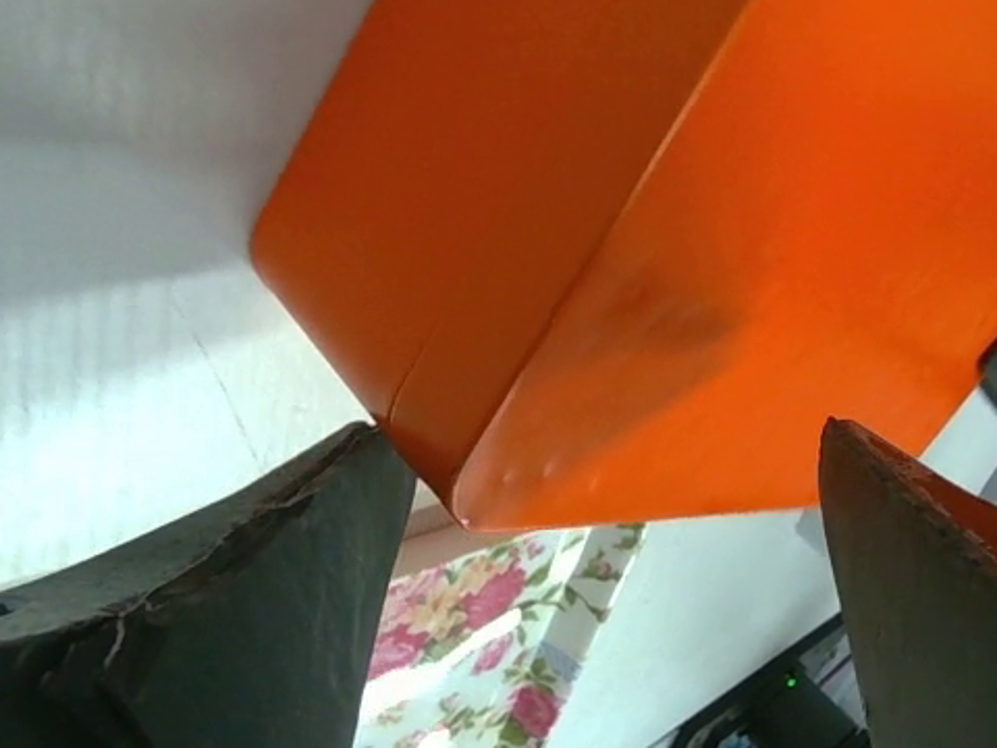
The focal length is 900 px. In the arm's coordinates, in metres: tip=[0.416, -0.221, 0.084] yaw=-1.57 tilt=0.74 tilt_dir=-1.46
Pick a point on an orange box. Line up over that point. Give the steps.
Orange box: pixel (784, 61)
Going straight down, the gripper lands at: (608, 425)
Error right in the picture ≈ 0.027 m
Error up in the picture ≈ 0.058 m
Picture right, in the arm's axes = (cos(yaw), sin(yaw)) = (cos(-1.57), sin(-1.57)) = (0.001, -1.000)
Picture up, in the arm's axes = (-sin(yaw), cos(yaw)) = (1.000, 0.001)
Move = error right × picture right + error up × picture up = 0.027 × (0.001, -1.000) + 0.058 × (1.000, 0.001) = (0.058, -0.027) m
Goal = tip + move = (0.416, -0.221) + (0.058, -0.027) = (0.474, -0.248) m
Distance to move = √(0.058² + (-0.027)²) = 0.064 m
Lined up before the move (within 0.02 m)? 0.064 ≥ 0.02, so no
